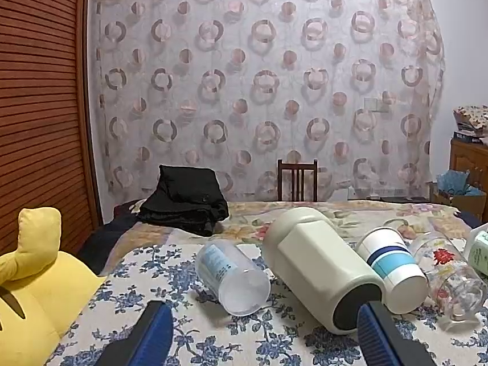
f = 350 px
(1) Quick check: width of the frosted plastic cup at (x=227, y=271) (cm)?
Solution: I'd put it at 5.1 centimetres.
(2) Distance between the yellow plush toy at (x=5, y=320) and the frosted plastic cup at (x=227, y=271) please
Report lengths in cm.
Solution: Straight line: 42.8 centimetres.
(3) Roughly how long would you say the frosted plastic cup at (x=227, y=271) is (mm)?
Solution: around 93 millimetres
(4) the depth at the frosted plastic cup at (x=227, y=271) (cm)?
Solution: The depth is 33.6 centimetres.
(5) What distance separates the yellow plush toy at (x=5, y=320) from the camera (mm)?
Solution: Maybe 444 millimetres.
